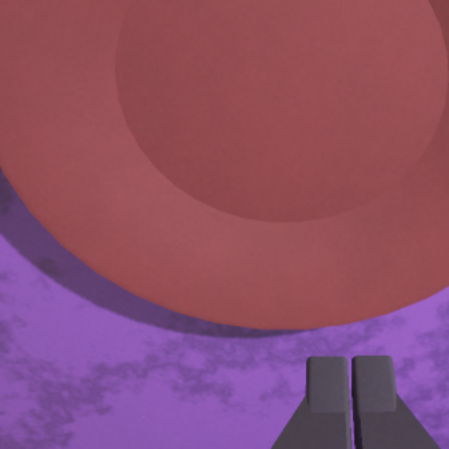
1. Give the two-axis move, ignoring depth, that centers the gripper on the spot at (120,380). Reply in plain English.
Move 10.9 cm left and 17.2 cm down to align with the spot at (120,380).
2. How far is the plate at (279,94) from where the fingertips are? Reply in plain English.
My estimate: 18.0 cm.
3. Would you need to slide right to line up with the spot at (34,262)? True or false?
False
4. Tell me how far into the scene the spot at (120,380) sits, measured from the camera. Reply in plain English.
Approximately 40.3 cm.
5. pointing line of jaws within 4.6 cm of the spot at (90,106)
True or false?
False
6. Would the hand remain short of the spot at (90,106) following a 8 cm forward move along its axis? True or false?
True
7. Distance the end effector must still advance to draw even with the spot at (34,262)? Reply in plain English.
I'd say 19.4 cm.
